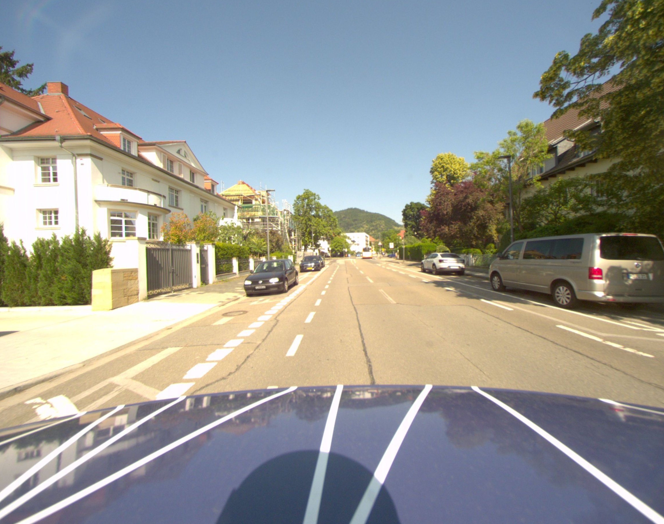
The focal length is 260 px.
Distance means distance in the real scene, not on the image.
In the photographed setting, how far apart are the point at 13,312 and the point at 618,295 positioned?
17.1m

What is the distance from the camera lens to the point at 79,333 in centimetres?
663

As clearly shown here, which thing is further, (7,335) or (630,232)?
(630,232)

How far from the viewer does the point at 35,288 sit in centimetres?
894

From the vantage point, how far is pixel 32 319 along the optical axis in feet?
27.3

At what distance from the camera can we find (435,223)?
2600 centimetres

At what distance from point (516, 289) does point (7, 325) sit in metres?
15.2

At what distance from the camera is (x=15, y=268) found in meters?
8.98

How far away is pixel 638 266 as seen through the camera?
5.66 metres

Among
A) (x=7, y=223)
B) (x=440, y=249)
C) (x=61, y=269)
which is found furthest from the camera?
(x=440, y=249)

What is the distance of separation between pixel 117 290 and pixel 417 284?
40.1 feet

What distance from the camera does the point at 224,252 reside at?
16686 millimetres

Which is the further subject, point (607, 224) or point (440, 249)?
point (440, 249)

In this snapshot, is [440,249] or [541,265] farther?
[440,249]

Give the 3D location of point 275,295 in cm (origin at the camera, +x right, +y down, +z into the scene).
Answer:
(-247, 145, 1167)

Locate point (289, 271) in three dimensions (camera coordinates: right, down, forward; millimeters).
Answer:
(-1923, 442, 11945)

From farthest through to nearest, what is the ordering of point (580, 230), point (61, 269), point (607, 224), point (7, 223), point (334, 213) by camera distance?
point (334, 213) → point (7, 223) → point (580, 230) → point (607, 224) → point (61, 269)

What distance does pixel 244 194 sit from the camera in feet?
147

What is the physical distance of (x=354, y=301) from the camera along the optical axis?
30.7 feet

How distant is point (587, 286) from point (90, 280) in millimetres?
13636

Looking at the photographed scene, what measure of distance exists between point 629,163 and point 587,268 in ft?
15.8

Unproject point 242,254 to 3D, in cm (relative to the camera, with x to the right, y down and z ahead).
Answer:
(-658, -54, 1950)

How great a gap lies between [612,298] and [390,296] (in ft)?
19.5
